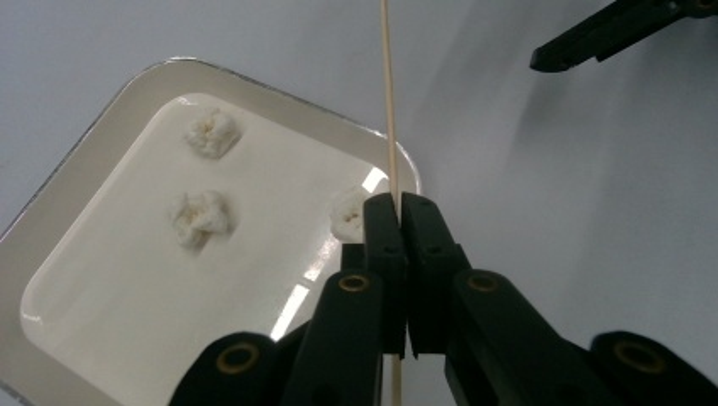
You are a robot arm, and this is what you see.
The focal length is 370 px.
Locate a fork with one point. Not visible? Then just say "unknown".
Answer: unknown
please estimate depth for the spot at pixel (270, 224)
Answer in inches. Round it.
Answer: 6
please estimate depth for the spot at pixel (229, 364)
Answer in inches. Round it.
Answer: 2
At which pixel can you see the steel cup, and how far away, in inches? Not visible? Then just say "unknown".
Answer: unknown
Check whether the camera can see a thin wooden skewer. True or false?
Answer: true
